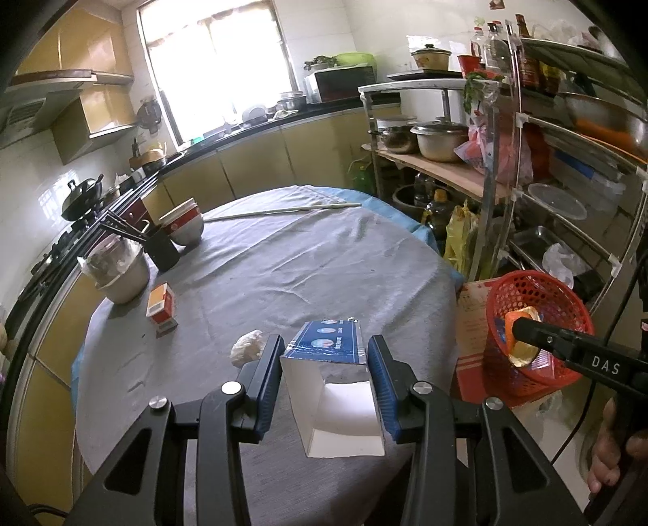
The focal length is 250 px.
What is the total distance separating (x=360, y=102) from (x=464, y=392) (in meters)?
1.739

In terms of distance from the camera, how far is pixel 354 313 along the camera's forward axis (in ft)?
1.099

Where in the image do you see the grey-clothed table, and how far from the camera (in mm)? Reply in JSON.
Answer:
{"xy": [304, 263], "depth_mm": 439}

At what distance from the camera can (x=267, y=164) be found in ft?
4.814

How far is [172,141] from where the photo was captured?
1.591 meters

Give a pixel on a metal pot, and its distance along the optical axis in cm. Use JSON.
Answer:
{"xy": [121, 271], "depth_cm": 44.4}

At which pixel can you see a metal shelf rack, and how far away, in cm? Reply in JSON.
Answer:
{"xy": [492, 162], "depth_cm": 42.9}

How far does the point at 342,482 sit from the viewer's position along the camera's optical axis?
0.590 ft

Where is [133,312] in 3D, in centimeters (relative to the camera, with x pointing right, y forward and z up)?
(-44.9, 45.7, -8.3)

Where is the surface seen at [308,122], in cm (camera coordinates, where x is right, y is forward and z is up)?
(-9.8, 137.0, 98.8)

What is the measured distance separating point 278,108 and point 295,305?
180.5cm

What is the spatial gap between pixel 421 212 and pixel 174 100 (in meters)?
2.154

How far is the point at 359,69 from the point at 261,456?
2.037 m

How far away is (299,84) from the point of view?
1622 mm

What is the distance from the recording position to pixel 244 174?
1466 mm

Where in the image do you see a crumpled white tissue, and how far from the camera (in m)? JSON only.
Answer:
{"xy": [248, 346], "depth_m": 0.286}

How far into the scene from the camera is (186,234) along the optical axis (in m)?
0.571

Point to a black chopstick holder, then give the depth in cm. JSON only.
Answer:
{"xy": [161, 247], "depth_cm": 52.9}

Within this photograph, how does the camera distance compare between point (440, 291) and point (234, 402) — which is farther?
point (440, 291)

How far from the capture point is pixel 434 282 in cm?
32.6

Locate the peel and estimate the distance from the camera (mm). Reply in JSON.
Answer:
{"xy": [524, 353], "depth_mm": 143}

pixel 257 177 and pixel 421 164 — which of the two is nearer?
pixel 421 164

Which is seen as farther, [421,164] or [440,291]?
[421,164]
